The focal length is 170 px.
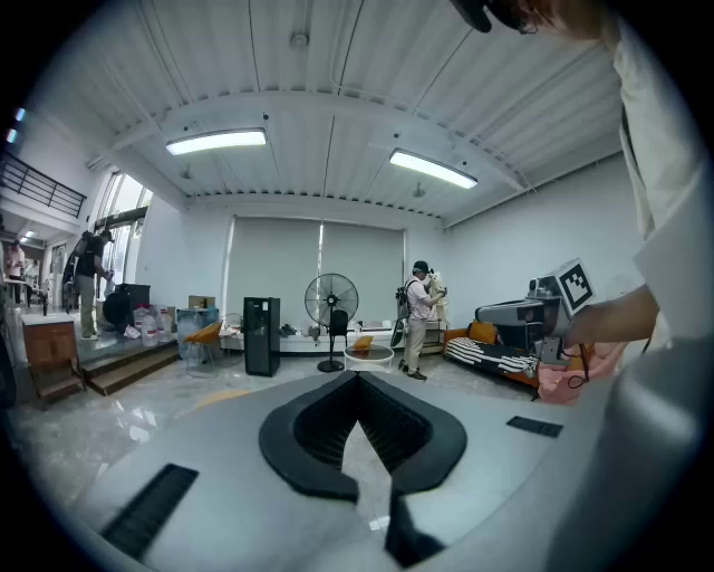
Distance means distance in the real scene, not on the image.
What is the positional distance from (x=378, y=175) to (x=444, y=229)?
2.437 m

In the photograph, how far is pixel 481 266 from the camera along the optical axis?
119.99 inches

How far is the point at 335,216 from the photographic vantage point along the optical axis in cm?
333.9

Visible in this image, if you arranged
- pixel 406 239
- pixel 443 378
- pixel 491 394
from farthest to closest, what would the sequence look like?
pixel 406 239 > pixel 443 378 > pixel 491 394

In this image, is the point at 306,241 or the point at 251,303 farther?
the point at 306,241

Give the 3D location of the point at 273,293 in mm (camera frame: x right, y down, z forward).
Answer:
(-1660, 190, 3161)

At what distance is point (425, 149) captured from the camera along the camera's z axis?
1749 mm

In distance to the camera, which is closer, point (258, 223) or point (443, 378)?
point (443, 378)

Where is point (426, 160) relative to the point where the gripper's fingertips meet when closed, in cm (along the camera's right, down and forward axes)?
(75.7, -142.2, 145.0)

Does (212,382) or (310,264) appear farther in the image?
(310,264)

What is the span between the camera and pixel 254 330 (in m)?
2.086

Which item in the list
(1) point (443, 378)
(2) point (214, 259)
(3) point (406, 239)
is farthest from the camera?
(3) point (406, 239)

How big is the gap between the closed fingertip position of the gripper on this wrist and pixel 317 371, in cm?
273.0

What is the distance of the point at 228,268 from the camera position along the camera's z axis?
9.667ft

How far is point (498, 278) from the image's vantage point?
2675mm

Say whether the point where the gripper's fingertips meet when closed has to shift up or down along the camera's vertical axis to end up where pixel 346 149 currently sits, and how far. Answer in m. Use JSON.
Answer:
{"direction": "up", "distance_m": 1.807}

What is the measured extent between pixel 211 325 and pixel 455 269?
4.931 m

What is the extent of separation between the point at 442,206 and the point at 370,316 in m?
2.841

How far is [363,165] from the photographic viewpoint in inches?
86.45

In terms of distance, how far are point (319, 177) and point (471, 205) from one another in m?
3.009

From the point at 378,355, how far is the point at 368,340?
37.6cm

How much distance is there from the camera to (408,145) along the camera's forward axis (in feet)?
5.686

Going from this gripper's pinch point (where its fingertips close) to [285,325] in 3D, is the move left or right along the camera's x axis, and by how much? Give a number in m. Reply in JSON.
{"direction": "left", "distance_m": 1.381}

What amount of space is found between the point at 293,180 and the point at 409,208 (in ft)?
7.966

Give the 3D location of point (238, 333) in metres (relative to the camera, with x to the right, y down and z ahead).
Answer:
(-2.239, 0.935, 2.731)

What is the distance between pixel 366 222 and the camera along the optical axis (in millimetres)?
3492

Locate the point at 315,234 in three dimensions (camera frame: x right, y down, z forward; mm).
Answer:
(-886, -1038, 3405)
